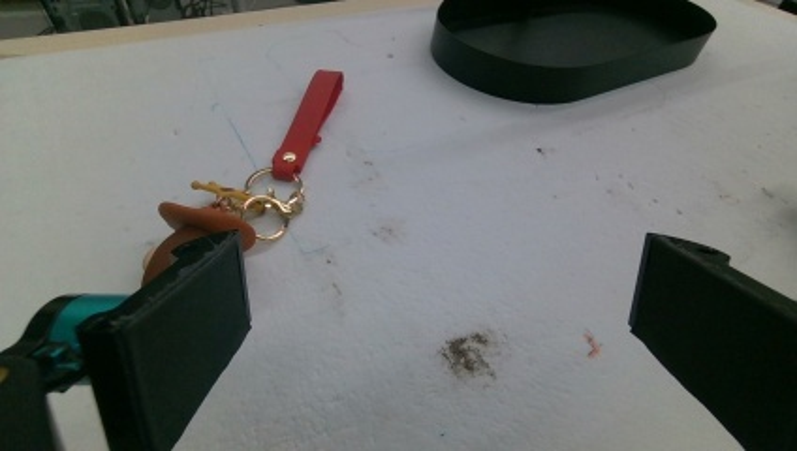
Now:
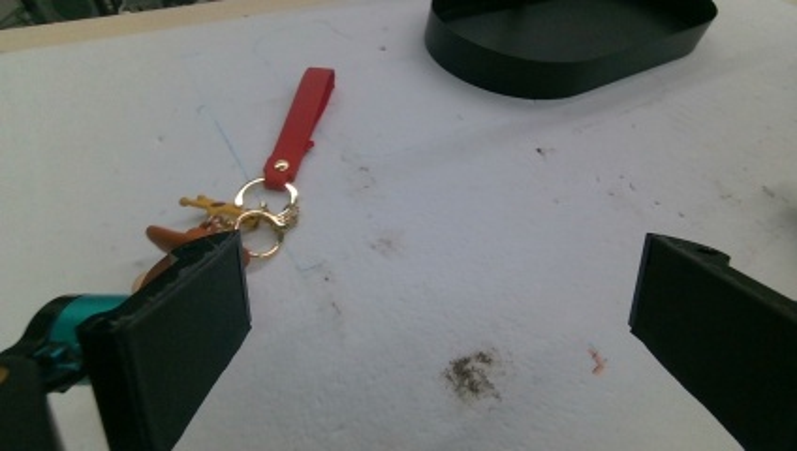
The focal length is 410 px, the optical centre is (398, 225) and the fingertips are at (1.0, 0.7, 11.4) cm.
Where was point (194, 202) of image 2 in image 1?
[205, 185]
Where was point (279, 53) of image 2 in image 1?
[290, 58]
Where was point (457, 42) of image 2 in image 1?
[462, 49]
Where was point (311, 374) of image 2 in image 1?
[310, 349]
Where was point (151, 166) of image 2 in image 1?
[165, 155]
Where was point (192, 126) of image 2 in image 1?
[206, 121]
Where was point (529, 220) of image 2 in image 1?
[528, 214]
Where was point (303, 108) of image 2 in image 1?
[311, 106]
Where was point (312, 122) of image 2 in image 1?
[319, 119]
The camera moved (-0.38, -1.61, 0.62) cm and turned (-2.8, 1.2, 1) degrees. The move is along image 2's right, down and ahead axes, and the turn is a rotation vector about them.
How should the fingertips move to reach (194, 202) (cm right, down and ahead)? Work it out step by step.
Same point in image 1: (205, 185)
Lens distortion: small
Without the rotation = (205, 185) rotated by (2.8, -1.2, -1) degrees = (192, 168)
Shift in y = 168 − 202 = -34 px
Pixels from centre = 168 − 225 = -57 px
Depth = (focal length × move down − pixels from centre × move ahead) / shift = (410 × (-1.61) − (-57) × 0.62) / (-34) = (-660.1 − (-35.34)) / (-34) = -624.76 / (-34) = 18.4 cm
Right of the camera = (x − centre x) × depth / focal length = (194 − 398) × 18.4 / 410 = -9.2 cm
Down from the camera = (y − centre y) × depth / focal length = (202 − 225) × 18.4 / 410 = -1.0 cm
From the fingertips = (right, down, depth) − fingertips = (-9.2, -1.0, 18.4) − (1.0, 0.7, 11.4) = (-10.2, -1.7, 7.0) cm
Would closing now pinch that exact spot? no
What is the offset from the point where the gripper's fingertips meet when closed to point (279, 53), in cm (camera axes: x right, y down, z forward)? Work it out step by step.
Same point in image 1: (290, 58)
Lens distortion: small
Without the rotation = (290, 58) rotated by (2.8, -1.2, -1) degrees = (275, 35)
Shift in y = 35 − 53 = -18 px
Pixels from centre = 35 − 225 = -190 px
Depth = (focal length × move down − pixels from centre × move ahead) / shift = (410 × (-1.61) − (-190) × 0.62) / (-18) = (-660.1 − (-117.8)) / (-18) = -542.3 / (-18) = 30.1 cm
Right of the camera ≈ -8.9 cm
Down from the camera ≈ -12.8 cm
From the fingertips = (right, down, depth) − fingertips = (-8.9, -12.8, 30.1) − (1.0, 0.7, 11.4) = (-9.9, -13.5, 18.7) cm
Would closing now pinch that exact spot? no
